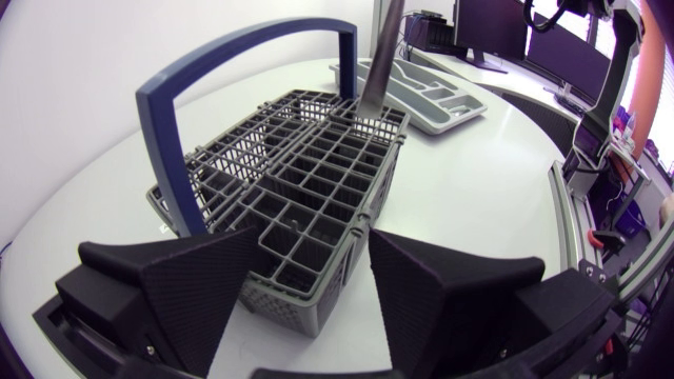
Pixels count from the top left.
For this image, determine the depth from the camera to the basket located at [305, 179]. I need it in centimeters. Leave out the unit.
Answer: 16.5
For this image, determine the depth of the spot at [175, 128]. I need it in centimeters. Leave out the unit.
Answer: 8.2
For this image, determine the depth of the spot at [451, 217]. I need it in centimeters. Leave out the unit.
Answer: 28.4
